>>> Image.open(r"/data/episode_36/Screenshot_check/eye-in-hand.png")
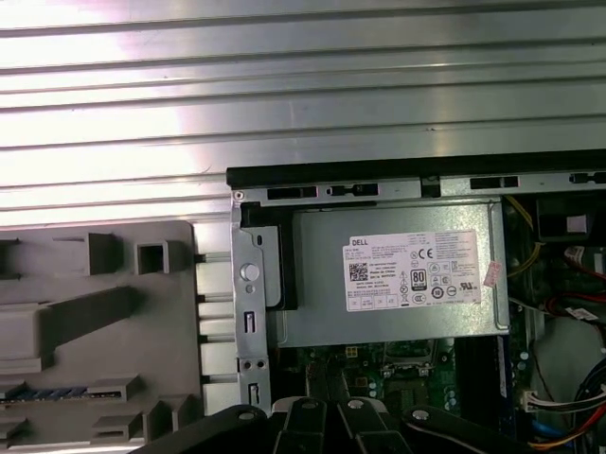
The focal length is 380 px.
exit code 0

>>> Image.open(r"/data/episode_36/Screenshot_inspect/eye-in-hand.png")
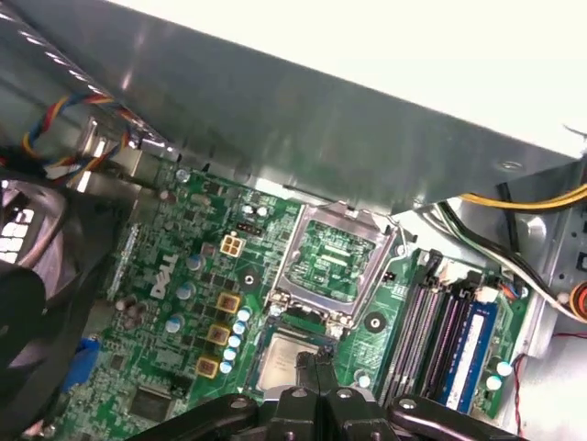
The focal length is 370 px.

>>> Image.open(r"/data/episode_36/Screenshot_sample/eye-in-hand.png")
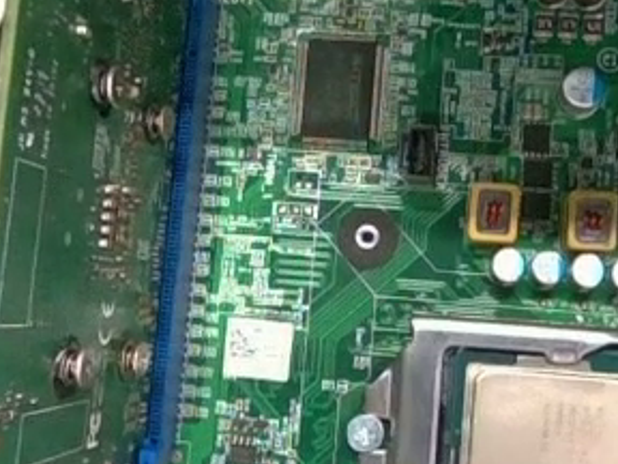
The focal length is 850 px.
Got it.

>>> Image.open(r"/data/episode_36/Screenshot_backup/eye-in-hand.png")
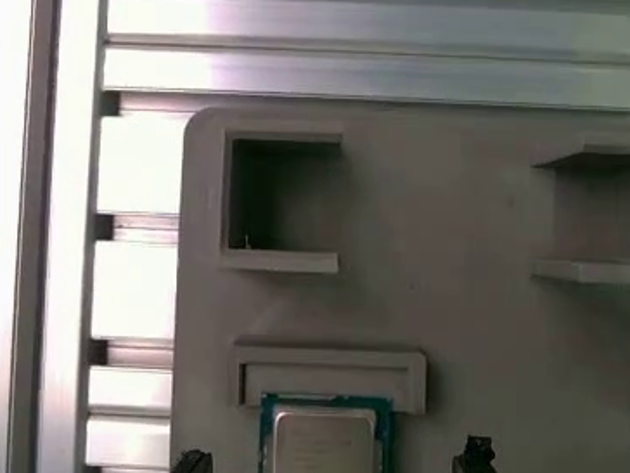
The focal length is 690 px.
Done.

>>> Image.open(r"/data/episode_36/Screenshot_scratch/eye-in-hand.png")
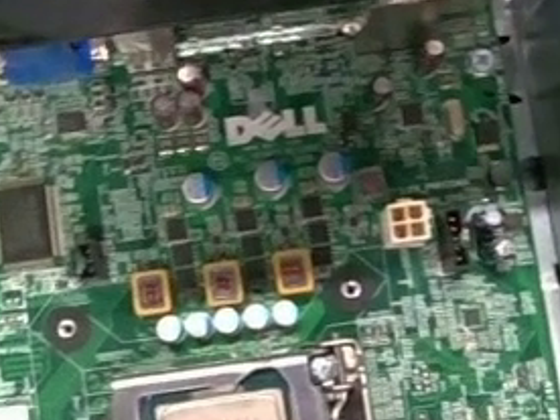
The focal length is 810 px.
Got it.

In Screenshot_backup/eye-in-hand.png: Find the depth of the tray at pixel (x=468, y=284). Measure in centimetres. 21.4
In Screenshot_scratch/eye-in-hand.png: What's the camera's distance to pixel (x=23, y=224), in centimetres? 21.1
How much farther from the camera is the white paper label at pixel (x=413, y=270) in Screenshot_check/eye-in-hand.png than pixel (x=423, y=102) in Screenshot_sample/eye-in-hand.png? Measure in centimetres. 4.4
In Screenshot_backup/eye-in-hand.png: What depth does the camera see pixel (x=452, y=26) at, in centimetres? 22.0
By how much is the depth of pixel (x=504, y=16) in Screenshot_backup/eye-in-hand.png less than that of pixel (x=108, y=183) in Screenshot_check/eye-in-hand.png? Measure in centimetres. 15.6
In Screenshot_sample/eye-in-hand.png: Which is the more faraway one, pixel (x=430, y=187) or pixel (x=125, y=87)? pixel (x=430, y=187)
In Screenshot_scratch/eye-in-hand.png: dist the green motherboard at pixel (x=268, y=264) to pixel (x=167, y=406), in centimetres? 4.5
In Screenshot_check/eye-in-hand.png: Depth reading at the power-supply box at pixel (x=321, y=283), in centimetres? 21.3
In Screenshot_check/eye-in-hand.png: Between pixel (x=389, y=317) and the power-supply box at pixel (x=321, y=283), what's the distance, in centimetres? 4.4
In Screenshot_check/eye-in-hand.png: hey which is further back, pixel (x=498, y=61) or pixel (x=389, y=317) pixel (x=498, y=61)
